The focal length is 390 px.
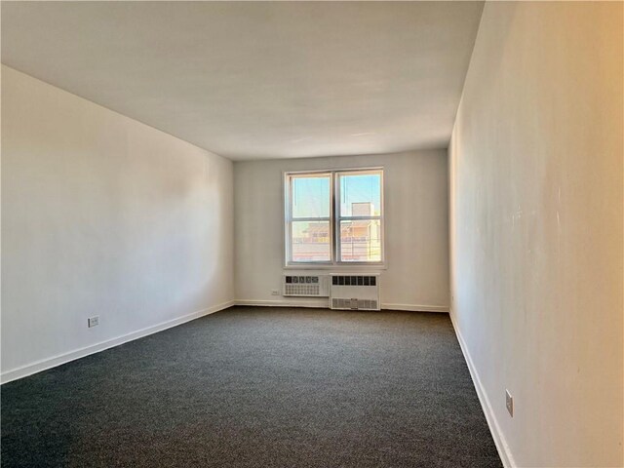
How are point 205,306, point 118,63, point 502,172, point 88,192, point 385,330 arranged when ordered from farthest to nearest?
point 205,306, point 385,330, point 88,192, point 118,63, point 502,172

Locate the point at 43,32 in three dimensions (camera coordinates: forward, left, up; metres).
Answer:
(2.60, 1.77, 1.33)

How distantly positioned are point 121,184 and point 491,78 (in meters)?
3.74

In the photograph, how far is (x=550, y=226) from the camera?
1.23 metres

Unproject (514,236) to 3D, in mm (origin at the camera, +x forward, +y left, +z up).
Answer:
(1704, -873, -11)

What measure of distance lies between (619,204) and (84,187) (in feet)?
13.7

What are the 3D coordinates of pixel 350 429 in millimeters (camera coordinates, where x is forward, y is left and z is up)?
(2301, -224, -1139)

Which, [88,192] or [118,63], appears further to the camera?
[88,192]

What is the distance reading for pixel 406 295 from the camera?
613cm

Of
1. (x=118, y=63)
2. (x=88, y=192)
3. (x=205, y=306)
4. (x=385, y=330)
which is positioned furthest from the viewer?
(x=205, y=306)

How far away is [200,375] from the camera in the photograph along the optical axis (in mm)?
3225

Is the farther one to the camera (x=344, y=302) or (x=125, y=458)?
(x=344, y=302)

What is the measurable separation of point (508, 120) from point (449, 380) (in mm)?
2094

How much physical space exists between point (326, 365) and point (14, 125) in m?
3.26

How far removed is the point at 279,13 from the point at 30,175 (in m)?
2.50

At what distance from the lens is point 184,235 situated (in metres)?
5.48

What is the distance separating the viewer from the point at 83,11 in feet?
7.71

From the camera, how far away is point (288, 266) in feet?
21.6

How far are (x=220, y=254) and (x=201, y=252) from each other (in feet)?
1.87

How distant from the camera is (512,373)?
178cm

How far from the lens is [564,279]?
112cm

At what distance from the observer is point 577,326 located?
1021 mm

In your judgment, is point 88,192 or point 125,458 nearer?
point 125,458
